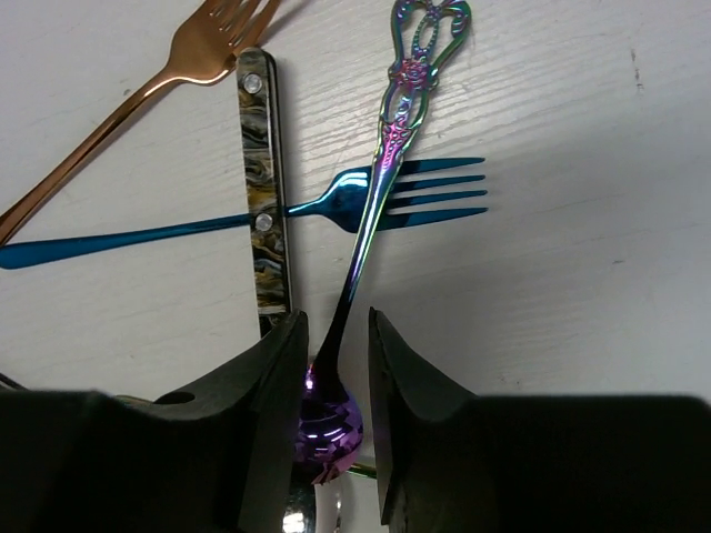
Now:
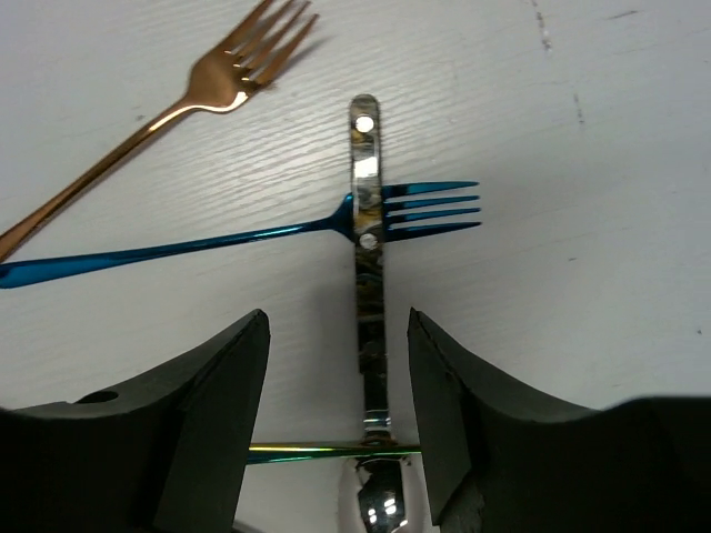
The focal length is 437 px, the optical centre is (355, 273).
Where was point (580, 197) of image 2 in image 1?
[632, 182]
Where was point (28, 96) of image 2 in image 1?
[21, 71]
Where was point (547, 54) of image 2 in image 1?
[594, 1]
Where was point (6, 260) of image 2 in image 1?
[8, 241]
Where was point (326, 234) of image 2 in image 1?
[317, 221]
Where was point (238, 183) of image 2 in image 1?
[225, 163]
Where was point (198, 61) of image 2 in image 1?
[179, 28]
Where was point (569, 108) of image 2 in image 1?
[621, 67]
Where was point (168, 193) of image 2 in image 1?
[154, 173]
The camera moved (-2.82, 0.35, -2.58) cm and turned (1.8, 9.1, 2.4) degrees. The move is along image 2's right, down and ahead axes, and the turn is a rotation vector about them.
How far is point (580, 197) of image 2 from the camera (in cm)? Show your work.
In image 1: (632, 182)
Lens distortion: small
Without the rotation = (632, 182) rotated by (-1.8, -9.1, -2.4) degrees = (538, 194)
Shift in x = 538 − 580 = -42 px
Pixels from centre = 538 − 355 = 183 px
Depth = (focal length × move right − pixels from centre × move ahead) / shift = (437 × (-2.82) − 183 × (-2.58)) / (-42) = (-1232.34 − (-472.14)) / (-42) = -760.2 / (-42) = 18.1 cm
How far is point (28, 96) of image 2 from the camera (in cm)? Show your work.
In image 1: (21, 71)
Lens distortion: small
Without the rotation = (21, 71) rotated by (-1.8, -9.1, -2.4) degrees = (-109, 75)
Shift in x = -109 − 28 = -137 px
Pixels from centre = -109 − 355 = -464 px
Depth = (focal length × move right − pixels from centre × move ahead) / shift = (437 × (-2.82) − (-464) × (-2.58)) / (-137) = (-1232.34 − 1197.12) / (-137) = -2429.46 / (-137) = 17.7 cm
